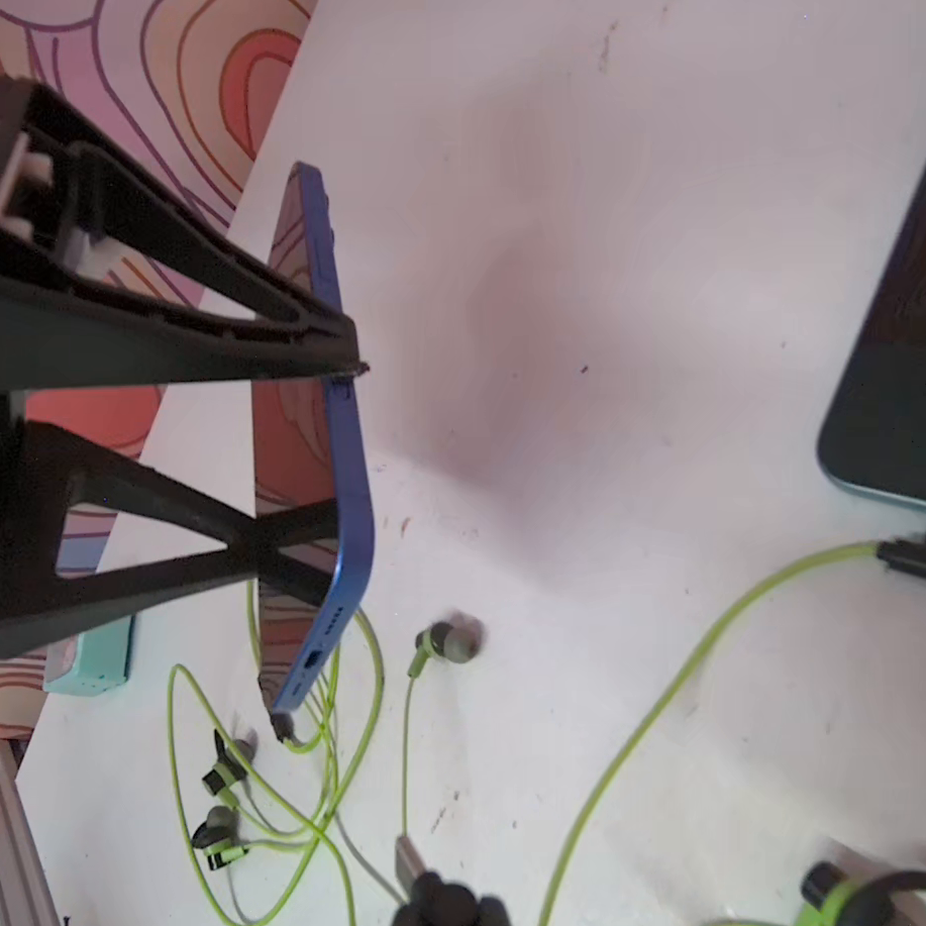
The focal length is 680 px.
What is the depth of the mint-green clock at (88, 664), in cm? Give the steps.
Real size ~ 5.8 cm
Opposite edges: (44, 681), (133, 648)
Size in the image = sqrt((133 - 44)**2 + (681 - 648)**2) = 95 px
Distance = focal length * real size / size in the image = 680 * 5.8 / 95 = 41.5 cm
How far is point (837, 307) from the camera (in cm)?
19.3
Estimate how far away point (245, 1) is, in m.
0.522
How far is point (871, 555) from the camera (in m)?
0.171
